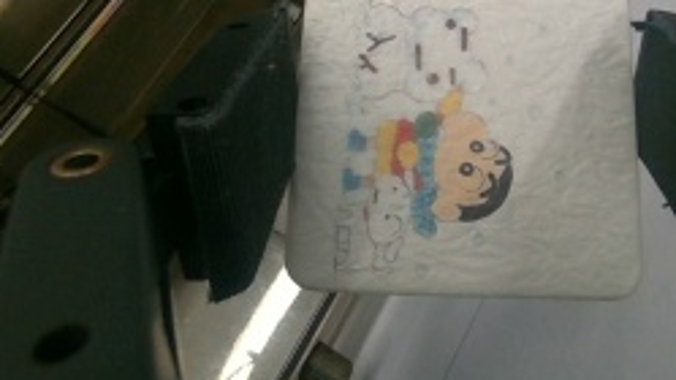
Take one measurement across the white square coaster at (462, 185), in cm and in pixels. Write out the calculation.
Physical size ≈ 5.5 cm
Edge pixels: (299, 125), (633, 133)
Size in pixels = √((633 − 299)² + (133 − 125)²) = 334 px
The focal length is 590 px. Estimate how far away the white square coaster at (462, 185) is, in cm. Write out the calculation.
Depth = focal length × physical size / size in pixels = 590 × 5.5 / 334 = 9.7 cm
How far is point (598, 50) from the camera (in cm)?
9.9
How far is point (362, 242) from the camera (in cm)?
9.1
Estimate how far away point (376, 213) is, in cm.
9.2
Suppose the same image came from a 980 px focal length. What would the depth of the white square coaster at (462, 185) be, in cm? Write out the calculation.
Depth = focal length × physical size / size in pixels = 980 × 5.5 / 334 = 16.1 cm
